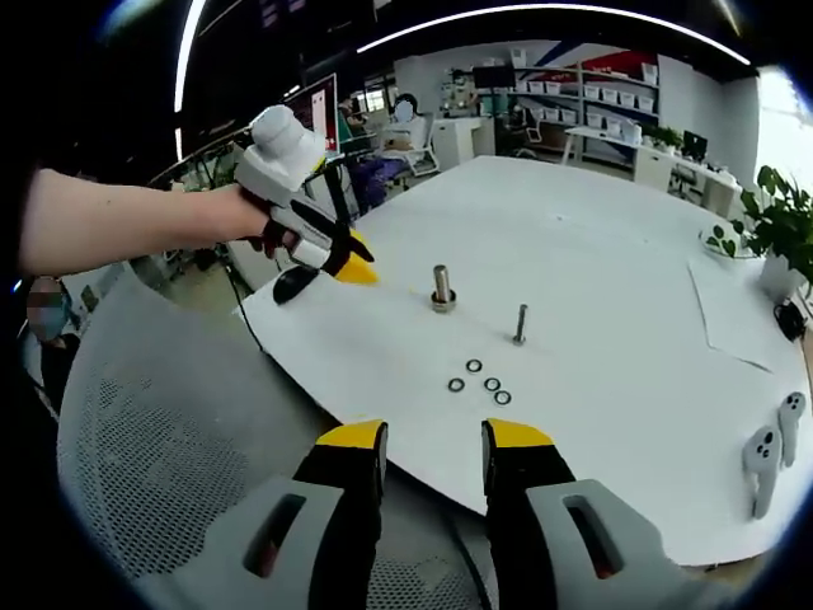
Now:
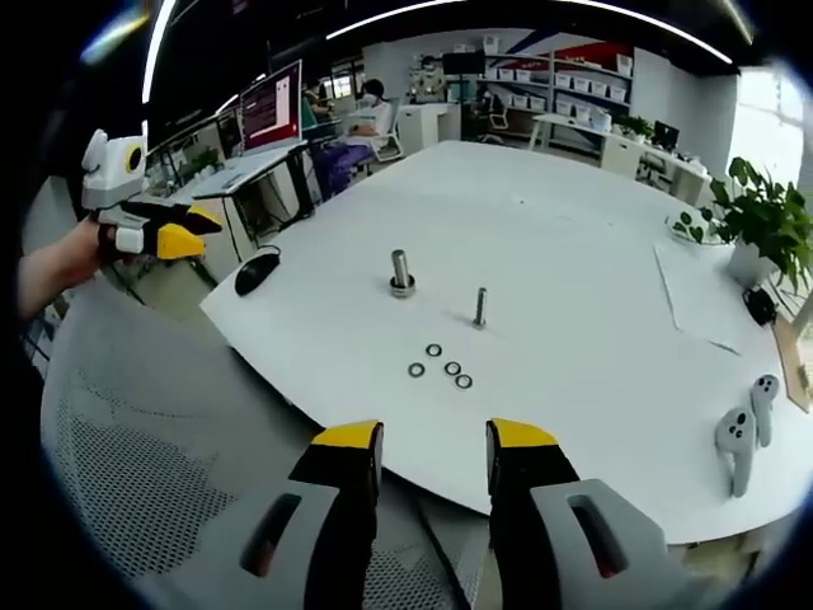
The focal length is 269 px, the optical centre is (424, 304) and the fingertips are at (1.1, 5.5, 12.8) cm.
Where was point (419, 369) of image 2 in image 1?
[458, 385]
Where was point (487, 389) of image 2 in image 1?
[525, 405]
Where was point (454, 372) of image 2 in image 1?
[493, 388]
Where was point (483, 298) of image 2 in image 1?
[524, 314]
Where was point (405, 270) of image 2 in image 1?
[447, 284]
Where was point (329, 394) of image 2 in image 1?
[366, 405]
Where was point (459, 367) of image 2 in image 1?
[498, 383]
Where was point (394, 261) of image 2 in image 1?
[436, 276]
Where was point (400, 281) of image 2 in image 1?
[441, 296]
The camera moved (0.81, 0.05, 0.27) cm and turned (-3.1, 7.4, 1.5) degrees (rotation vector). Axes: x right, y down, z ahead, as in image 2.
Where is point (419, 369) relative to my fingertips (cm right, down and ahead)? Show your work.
Match in image 1: (458, 385)
Lens distortion: small
Without the rotation = (458, 385) rotated by (3.1, -7.4, -1.5) degrees = (425, 368)
Disparity in x = 425 - 419 = 6 px, too small to triangulate
Depth by eye ≈ 29.6 cm
Right of the camera ≈ -0.6 cm
Down from the camera ≈ 7.4 cm
Offset = (right, down, depth) - fingertips = (-0.6, 7.4, 29.6) - (1.1, 5.5, 12.8) = (-1.7, 1.9, 16.8) cm
Between the fingers? no
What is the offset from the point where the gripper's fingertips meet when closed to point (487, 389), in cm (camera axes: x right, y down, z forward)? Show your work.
Match in image 1: (525, 405)
Lens distortion: small
Without the rotation = (525, 405) rotated by (3.1, -7.4, -1.5) degrees = (488, 383)
Disparity in y = 383 - 389 = -6 px, too small to triangulate
Depth by eye ≈ 27.1 cm
Right of the camera ≈ 6.6 cm
Down from the camera ≈ 9.1 cm
Offset = (right, down, depth) - fingertips = (6.6, 9.1, 27.1) - (1.1, 5.5, 12.8) = (5.5, 3.6, 14.3) cm
Between the fingers? no
